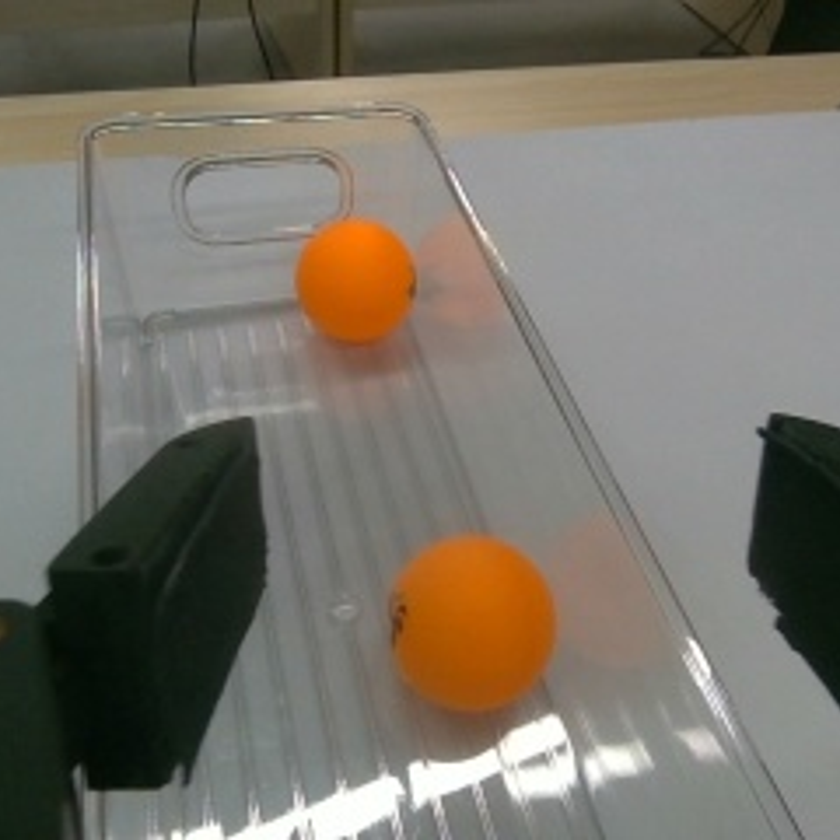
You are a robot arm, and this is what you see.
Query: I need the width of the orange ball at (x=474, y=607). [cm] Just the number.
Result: 3.7
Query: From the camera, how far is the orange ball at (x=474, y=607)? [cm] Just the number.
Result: 16.7
